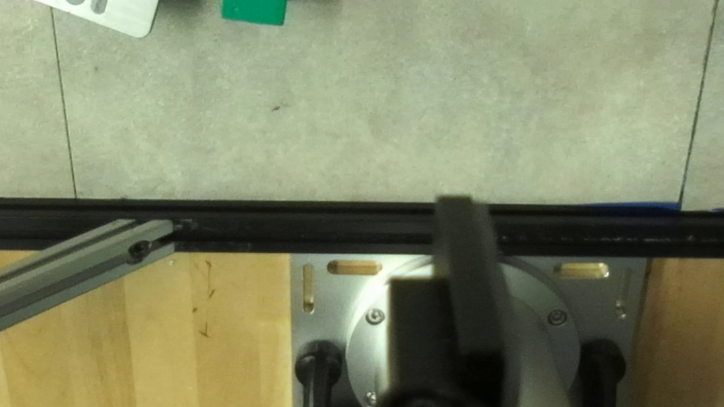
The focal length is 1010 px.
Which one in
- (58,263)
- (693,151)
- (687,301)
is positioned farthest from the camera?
(687,301)

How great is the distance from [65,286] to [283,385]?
15.8cm

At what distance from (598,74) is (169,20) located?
0.204 metres

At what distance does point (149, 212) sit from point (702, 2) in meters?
0.286

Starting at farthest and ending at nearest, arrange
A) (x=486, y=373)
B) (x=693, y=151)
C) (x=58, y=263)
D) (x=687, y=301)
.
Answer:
(x=687, y=301), (x=693, y=151), (x=58, y=263), (x=486, y=373)

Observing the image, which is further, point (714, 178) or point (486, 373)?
point (714, 178)

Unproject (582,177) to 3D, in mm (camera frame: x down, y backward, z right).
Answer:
(-13, -505, 111)

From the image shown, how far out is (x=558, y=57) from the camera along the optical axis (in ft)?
1.560

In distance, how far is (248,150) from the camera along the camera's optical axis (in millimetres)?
497

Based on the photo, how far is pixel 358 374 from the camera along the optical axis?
0.557m

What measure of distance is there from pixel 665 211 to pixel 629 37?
0.319ft

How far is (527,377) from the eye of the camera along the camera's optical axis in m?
0.447

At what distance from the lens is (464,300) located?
4.72 inches

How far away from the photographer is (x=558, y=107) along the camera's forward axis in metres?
0.487

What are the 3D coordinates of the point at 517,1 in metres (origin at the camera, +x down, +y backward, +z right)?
(-0.093, -0.462, 0.071)

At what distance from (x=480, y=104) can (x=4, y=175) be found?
0.240 meters

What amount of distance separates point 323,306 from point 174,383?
0.102 meters

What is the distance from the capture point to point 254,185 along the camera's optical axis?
506 millimetres

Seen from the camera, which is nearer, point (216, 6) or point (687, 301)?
point (216, 6)

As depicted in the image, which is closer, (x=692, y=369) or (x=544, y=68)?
(x=544, y=68)

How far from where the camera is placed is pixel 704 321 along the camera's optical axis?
1.811 ft

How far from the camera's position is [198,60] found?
474 mm

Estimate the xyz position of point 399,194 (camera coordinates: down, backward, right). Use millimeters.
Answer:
(-5, -509, 19)
